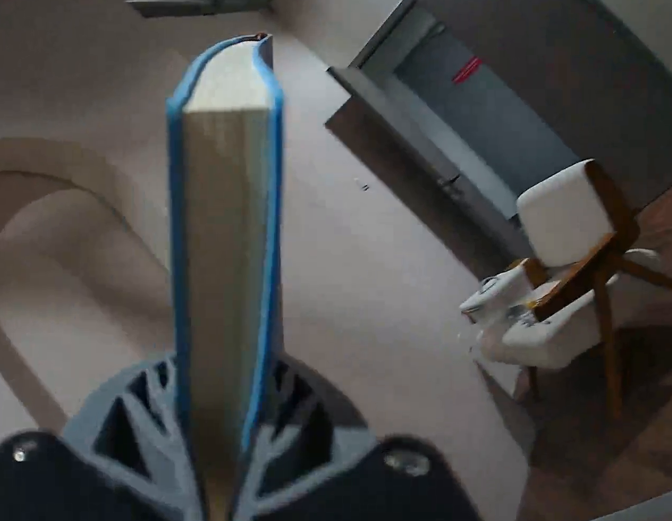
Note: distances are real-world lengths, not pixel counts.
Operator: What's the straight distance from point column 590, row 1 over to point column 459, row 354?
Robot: I get 2272mm.
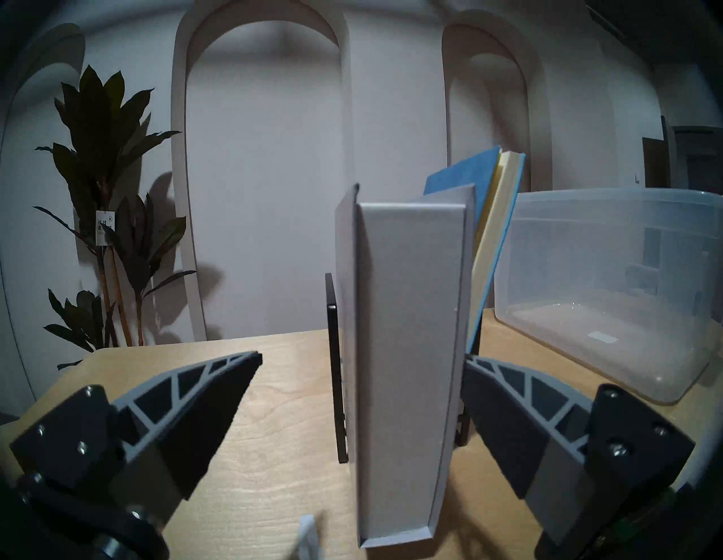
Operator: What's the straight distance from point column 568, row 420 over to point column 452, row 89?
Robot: I get 1937mm.
